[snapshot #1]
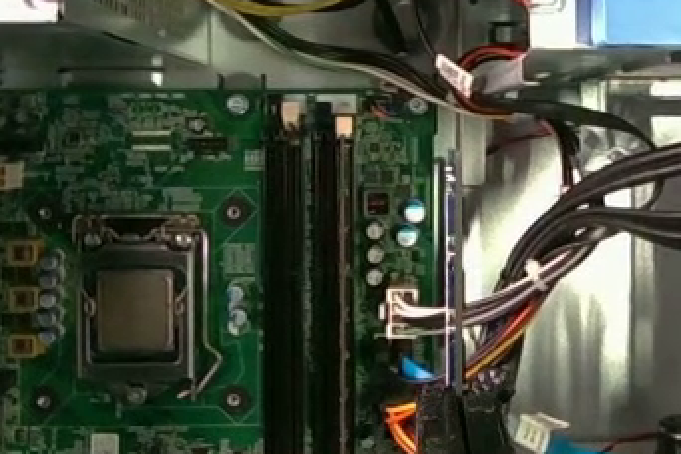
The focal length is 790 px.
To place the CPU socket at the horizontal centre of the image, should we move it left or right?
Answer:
Right
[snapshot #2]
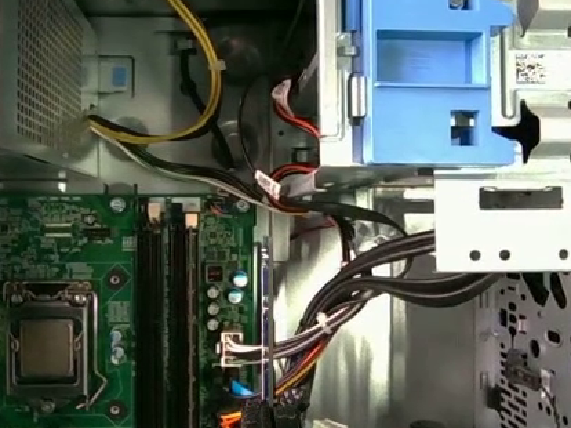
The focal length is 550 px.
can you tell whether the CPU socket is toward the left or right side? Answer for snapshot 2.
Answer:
Left
